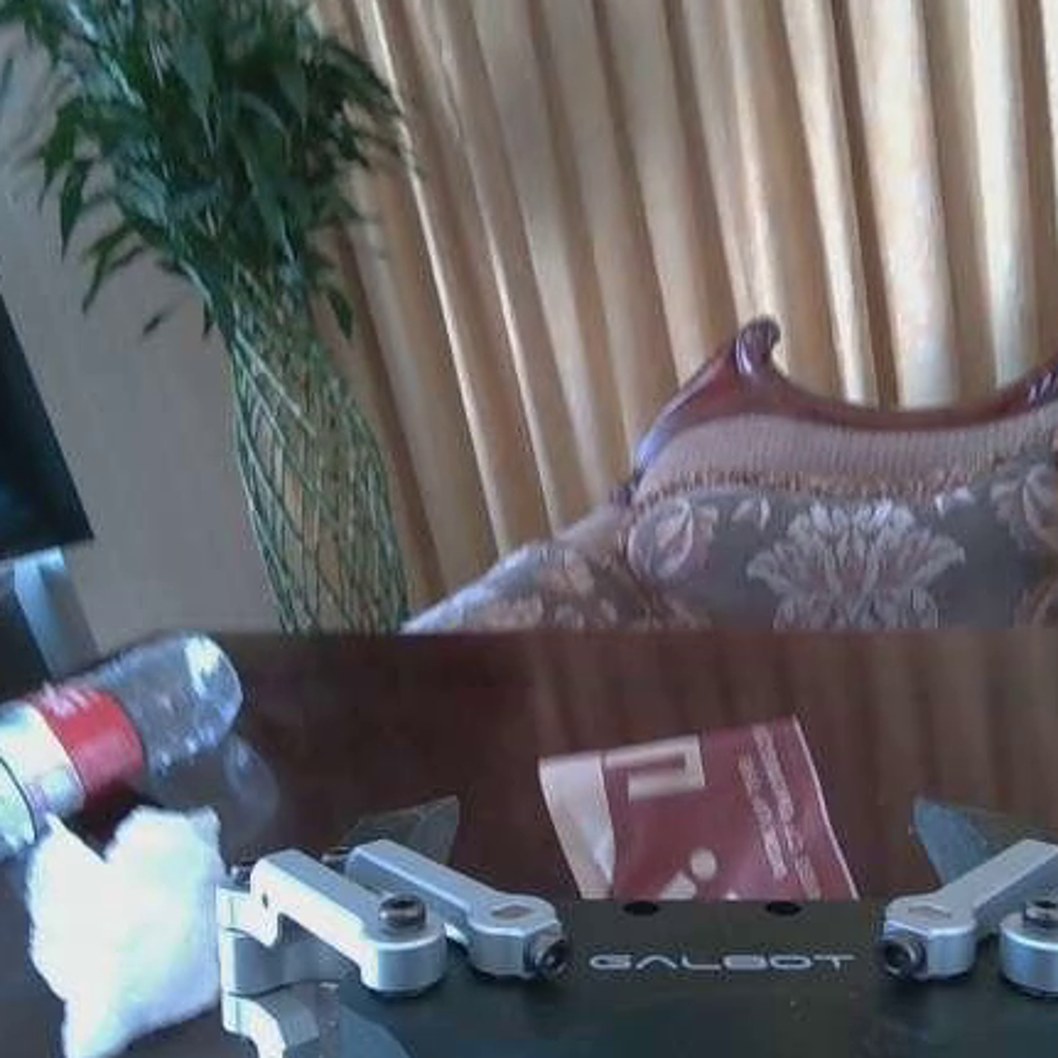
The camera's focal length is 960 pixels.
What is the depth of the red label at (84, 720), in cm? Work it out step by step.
Actual size ≈ 5.2 cm
Endpoints: (65, 685), (117, 781)
Size in the image = sqrt((117 - 65)^2 + (781 - 685)^2) = 109 px
Distance = focal length * actual size / size in the image = 960 * 5.2 / 109 = 45.8 cm
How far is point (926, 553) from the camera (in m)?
1.375
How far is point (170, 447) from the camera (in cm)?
270.3
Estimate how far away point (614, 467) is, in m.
2.564
